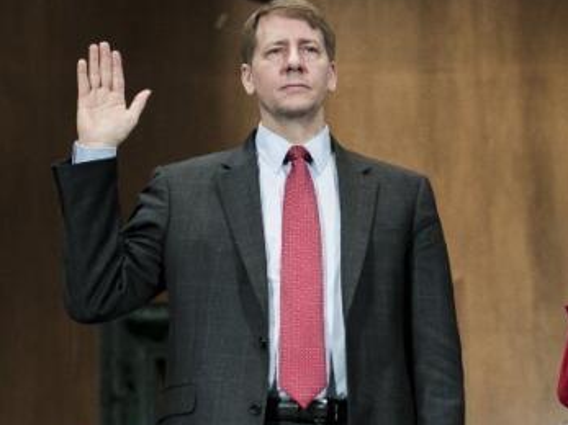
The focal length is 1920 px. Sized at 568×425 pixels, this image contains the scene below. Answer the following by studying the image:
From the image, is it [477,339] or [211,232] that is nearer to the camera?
[211,232]

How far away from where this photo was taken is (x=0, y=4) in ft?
25.7

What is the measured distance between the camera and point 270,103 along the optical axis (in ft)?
11.2

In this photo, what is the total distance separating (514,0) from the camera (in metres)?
7.96

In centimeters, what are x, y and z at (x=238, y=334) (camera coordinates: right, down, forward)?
(-8, 20, 321)

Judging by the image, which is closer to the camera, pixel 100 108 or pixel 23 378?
pixel 100 108

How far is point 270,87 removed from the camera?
134 inches

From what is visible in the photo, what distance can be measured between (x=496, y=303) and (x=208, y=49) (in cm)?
156

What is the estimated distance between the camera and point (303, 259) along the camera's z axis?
130 inches

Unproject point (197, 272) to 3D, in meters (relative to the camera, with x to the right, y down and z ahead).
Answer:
(-0.15, 0.10, 3.29)

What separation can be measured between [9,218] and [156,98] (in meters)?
0.77

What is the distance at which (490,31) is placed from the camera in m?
7.92

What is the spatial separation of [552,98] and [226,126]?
1.34 m

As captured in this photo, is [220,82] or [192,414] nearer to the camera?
[192,414]

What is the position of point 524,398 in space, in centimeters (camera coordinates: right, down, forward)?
(95, 73, 762)

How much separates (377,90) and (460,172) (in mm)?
477

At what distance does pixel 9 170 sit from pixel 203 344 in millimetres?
4630

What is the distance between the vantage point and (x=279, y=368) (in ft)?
10.5

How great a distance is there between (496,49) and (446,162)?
1.71 ft

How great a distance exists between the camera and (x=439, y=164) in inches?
308

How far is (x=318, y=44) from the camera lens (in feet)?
11.2
